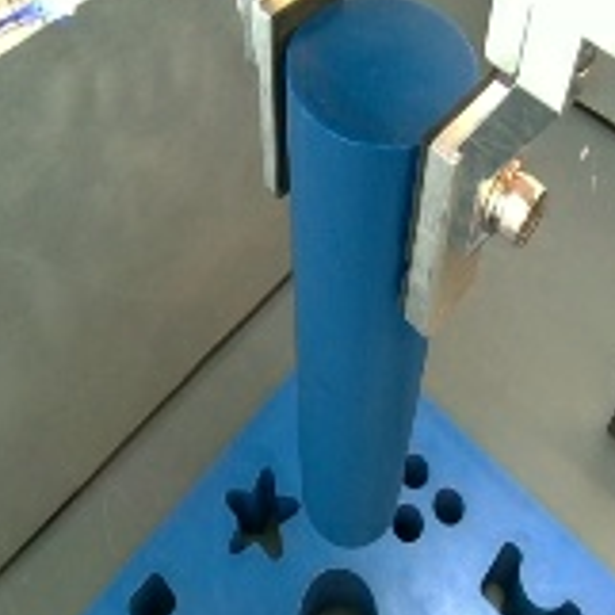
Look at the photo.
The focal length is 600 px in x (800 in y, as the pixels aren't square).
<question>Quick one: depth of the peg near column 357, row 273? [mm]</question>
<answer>The depth is 133mm.</answer>
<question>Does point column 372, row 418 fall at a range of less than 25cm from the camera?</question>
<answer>Yep.</answer>
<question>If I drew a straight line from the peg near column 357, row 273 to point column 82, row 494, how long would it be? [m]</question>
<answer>Around 0.354m.</answer>
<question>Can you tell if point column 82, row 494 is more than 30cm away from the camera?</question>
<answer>Yep.</answer>
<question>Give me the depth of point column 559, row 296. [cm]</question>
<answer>About 48.9cm.</answer>
